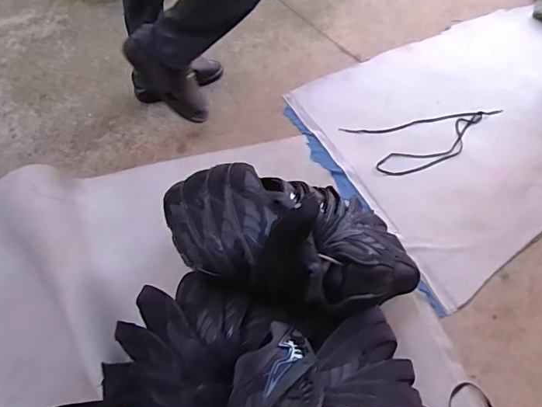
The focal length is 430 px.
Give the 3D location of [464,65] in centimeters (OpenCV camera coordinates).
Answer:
(68.0, -48.4, 144.3)

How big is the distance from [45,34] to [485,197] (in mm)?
1512

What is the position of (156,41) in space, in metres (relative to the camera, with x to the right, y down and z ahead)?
(-0.270, -0.387, 1.044)

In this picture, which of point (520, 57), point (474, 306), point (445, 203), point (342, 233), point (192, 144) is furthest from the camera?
point (520, 57)

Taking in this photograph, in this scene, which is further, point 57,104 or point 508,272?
point 57,104

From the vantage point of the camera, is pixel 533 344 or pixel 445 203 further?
pixel 445 203

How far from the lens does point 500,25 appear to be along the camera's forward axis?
161.0cm

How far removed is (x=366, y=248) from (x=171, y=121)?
2.343ft

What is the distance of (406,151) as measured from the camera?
1.19m

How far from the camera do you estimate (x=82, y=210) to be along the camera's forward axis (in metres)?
1.03

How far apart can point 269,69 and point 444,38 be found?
70.1 cm

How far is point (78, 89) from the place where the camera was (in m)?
1.32

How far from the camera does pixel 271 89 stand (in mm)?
1335

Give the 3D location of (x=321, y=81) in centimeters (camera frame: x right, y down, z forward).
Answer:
(16.7, -39.9, 138.1)

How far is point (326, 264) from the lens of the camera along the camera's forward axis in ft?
2.55

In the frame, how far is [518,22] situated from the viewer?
1.63 meters

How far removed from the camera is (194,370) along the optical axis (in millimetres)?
712

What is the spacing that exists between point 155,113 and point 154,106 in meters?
0.04

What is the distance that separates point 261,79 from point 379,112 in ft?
1.26

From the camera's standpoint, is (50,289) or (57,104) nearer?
(50,289)

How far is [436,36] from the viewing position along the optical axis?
61.35 inches

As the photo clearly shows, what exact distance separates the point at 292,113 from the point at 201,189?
55.0 cm

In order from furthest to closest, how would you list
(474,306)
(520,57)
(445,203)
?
(520,57)
(445,203)
(474,306)
